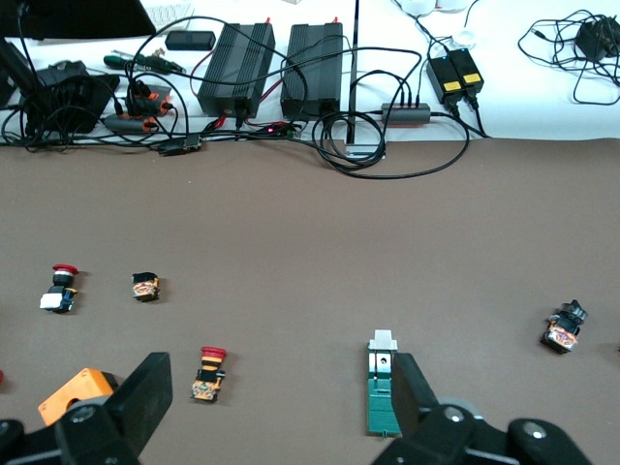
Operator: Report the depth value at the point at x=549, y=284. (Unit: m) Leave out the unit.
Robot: 0.591
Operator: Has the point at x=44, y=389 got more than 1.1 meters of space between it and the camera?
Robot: No.
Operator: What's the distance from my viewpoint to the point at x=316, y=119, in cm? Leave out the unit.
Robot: 78.1
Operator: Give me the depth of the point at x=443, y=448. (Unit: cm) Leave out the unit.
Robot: 9.2
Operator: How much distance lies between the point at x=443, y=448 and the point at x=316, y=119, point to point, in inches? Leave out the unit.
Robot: 29.5
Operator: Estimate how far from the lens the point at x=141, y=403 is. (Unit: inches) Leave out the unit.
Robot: 4.9
